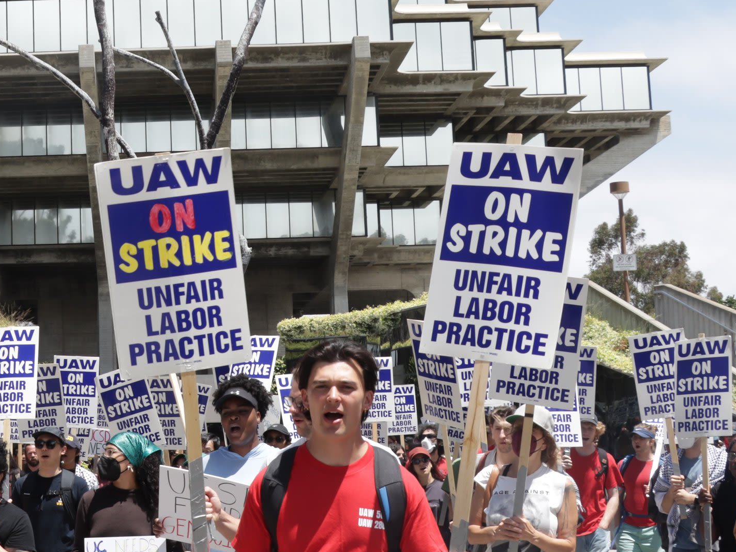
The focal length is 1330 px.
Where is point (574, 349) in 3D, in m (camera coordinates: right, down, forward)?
(1.15, 0.41, 7.63)

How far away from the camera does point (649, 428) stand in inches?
495

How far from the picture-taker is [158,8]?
4581cm

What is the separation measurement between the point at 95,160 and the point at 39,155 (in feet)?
8.91

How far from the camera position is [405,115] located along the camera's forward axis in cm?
5187

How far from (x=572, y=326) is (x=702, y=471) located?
2395mm

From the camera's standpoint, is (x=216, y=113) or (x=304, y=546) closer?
(x=304, y=546)

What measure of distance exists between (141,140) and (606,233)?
3902 cm

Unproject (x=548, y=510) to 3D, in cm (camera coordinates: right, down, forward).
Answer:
(94, 123, 717)

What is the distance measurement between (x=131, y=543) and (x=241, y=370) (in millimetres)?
7939

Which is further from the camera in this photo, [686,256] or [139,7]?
[686,256]

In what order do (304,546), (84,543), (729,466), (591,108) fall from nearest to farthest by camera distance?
(304,546) → (84,543) → (729,466) → (591,108)

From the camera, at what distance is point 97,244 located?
152ft

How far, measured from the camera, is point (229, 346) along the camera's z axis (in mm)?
5491

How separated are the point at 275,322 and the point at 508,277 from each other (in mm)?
48980

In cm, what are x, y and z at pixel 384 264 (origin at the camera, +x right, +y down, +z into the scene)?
(63, -48, 5315)

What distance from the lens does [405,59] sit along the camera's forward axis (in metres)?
49.2

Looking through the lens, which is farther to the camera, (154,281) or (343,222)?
(343,222)

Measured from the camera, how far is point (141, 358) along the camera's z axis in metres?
5.51

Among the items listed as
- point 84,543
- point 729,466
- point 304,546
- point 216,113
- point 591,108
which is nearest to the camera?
point 304,546

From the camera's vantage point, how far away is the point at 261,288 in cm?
5397

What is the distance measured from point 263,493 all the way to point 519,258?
1720 millimetres

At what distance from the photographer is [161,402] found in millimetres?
11629
